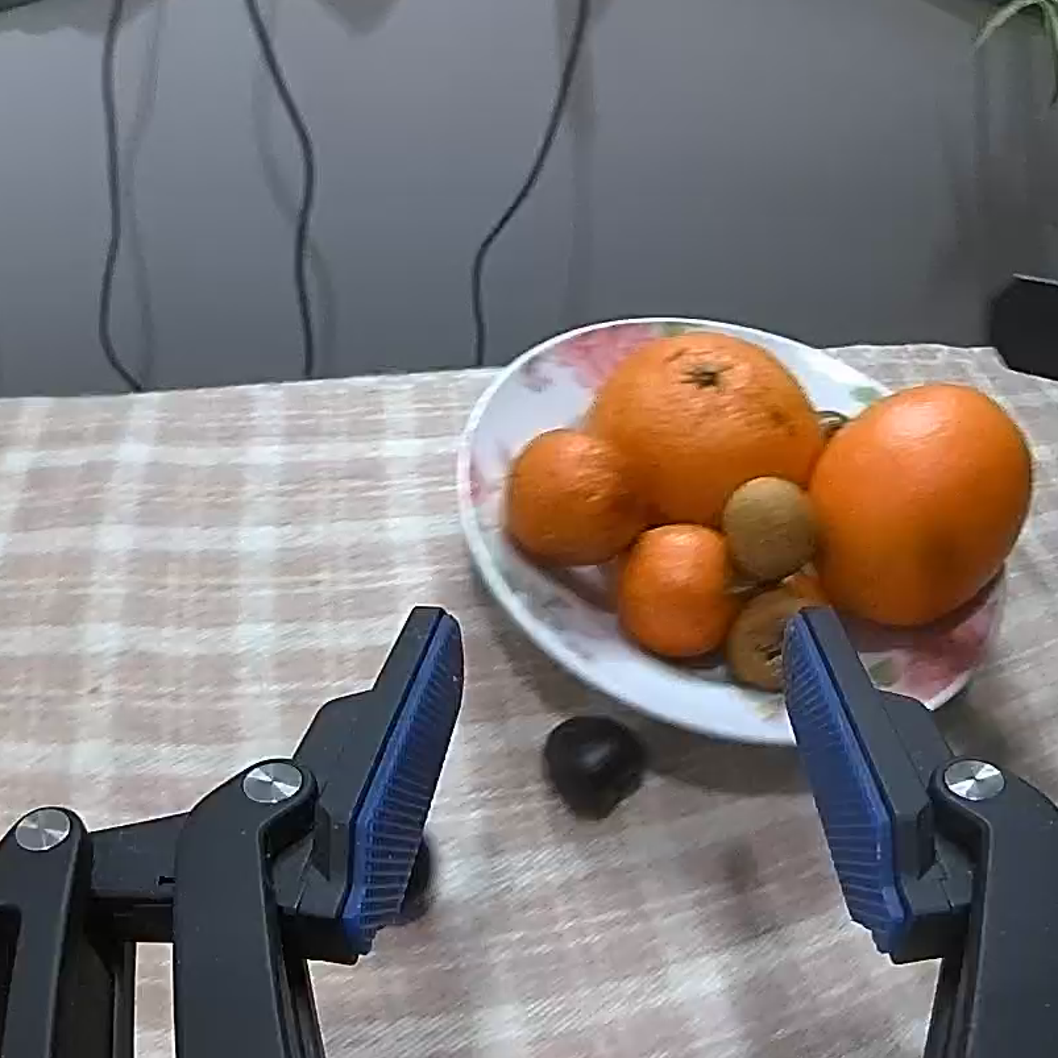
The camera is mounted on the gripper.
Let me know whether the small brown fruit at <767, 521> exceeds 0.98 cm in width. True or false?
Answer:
true
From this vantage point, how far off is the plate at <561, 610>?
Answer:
21.1 cm
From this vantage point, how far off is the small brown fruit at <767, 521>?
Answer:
20.9 cm
